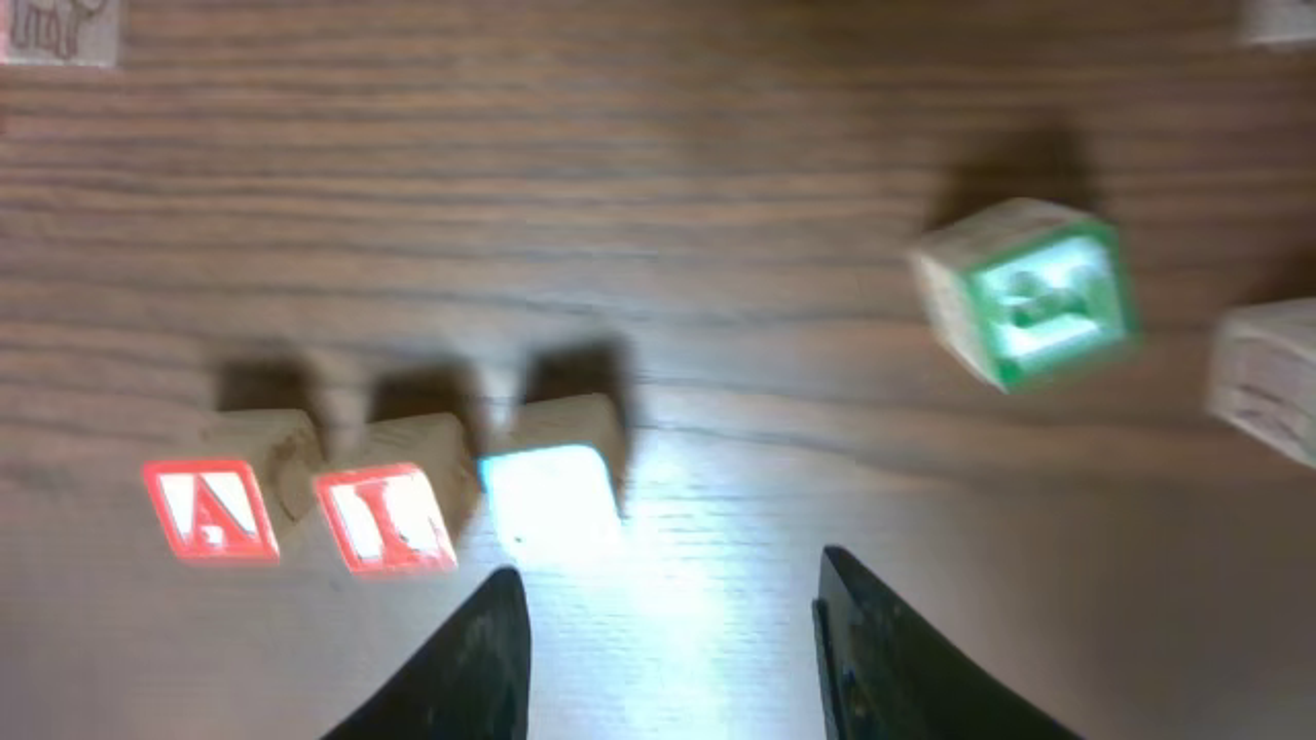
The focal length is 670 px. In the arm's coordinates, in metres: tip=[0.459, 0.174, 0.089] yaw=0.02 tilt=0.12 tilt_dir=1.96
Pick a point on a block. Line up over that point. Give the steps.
Block: at (1016, 270)
Going straight down, the gripper lands at: (668, 387)
Error right in the image ≈ 0.073 m
Error up in the image ≈ 0.039 m
Image right, in the arm's axes = (cos(yaw), sin(yaw)) = (cos(0.02), sin(0.02)) = (1.000, 0.020)
Image up, in the arm's axes = (-sin(yaw), cos(yaw)) = (-0.020, 1.000)
Move = error right × image right + error up × image up = 0.073 × (1.000, 0.020) + 0.039 × (-0.020, 1.000) = (0.072, 0.040) m
Target = tip + move = (0.459, 0.174) + (0.072, 0.040) = (0.531, 0.214) m
Distance to move = √(0.072² + 0.040²) = 0.082 m
Lined up before the move (within 0.02 m)? 0.082 ≥ 0.02, so no
